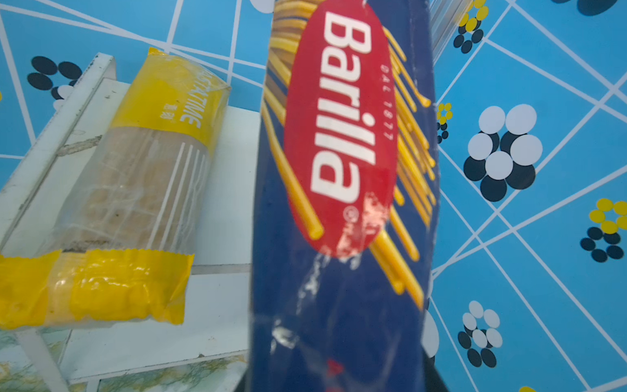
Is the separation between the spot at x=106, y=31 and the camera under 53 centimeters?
yes

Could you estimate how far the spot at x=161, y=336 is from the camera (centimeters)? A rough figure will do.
Depth: 31 centimeters.

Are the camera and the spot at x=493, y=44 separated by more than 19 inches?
no

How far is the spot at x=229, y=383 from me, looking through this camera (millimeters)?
The spot at x=229, y=383 sits about 448 millimeters away.

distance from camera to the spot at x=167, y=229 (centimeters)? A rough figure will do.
The spot at x=167, y=229 sits about 16 centimeters away.

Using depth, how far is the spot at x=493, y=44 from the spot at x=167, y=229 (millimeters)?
426 millimeters or so.

